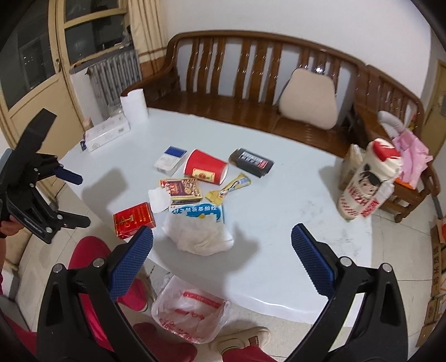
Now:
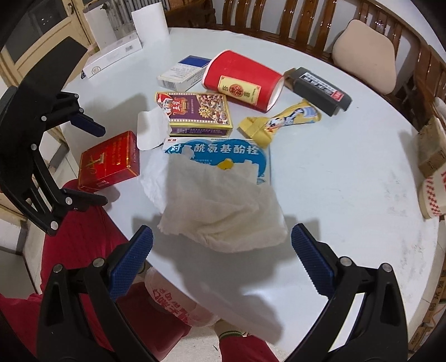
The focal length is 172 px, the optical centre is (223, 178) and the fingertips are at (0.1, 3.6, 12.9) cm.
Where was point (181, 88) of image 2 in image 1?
[170, 173]
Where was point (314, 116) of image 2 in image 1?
[247, 182]
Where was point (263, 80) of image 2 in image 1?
[216, 168]
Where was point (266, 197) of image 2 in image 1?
[221, 227]
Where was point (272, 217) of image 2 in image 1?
[225, 236]
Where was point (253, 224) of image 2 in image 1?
[217, 240]
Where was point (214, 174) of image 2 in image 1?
[197, 221]
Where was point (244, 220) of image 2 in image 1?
[213, 239]
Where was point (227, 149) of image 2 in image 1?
[201, 209]
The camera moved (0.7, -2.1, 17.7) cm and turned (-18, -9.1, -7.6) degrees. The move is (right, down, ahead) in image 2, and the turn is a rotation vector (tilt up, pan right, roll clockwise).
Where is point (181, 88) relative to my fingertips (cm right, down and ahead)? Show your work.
In image 1: (170, 173)
Lens distortion: too large to triangulate
Estimated depth ≈ 22.7 cm
Right of the camera ≈ -6.2 cm
Down from the camera ≈ -13.6 cm
Offset = (right, down, depth) − fingertips = (-6.2, -13.6, 22.7) − (0.1, 3.6, 12.9) = (-6.3, -17.2, 9.8) cm
Would closing now pinch that exact spot? no
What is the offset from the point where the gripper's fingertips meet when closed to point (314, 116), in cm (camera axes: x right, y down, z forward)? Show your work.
In image 1: (247, 182)
Lens distortion: too large to triangulate
Estimated depth ≈ 18.0 cm
Right of the camera ≈ 11.3 cm
Down from the camera ≈ -7.7 cm
Offset = (right, down, depth) − fingertips = (11.3, -7.7, 18.0) − (0.1, 3.6, 12.9) = (11.2, -11.3, 5.1) cm
Would closing now pinch that exact spot? no
